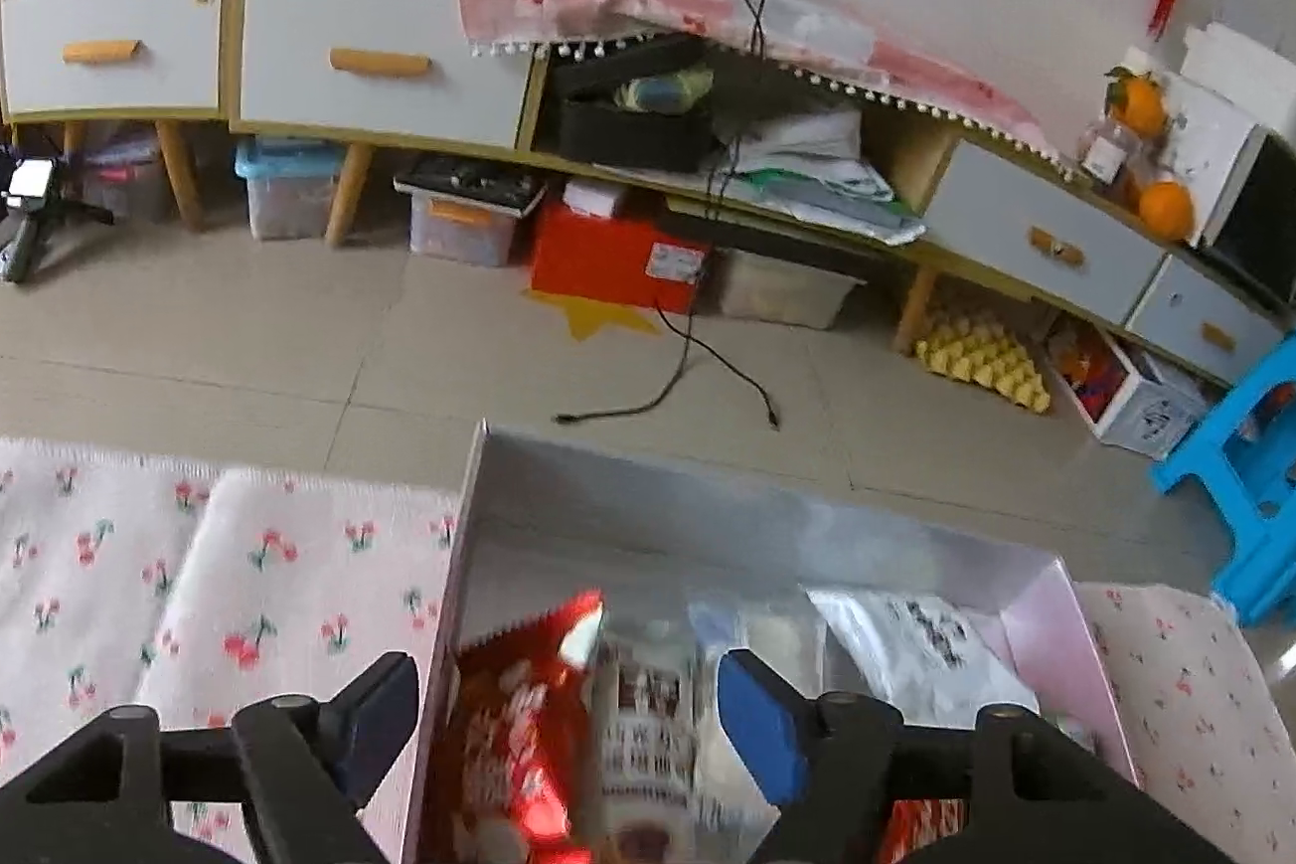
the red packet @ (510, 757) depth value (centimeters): 16.9
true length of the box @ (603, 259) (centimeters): 22.2
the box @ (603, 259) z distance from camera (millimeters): 919
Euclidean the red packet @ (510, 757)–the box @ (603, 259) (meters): 0.836
